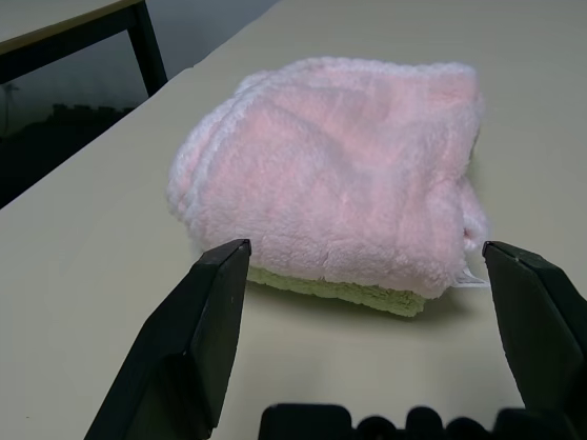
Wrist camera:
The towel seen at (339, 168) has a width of 0.14 m.
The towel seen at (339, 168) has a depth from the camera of 0.17 m.
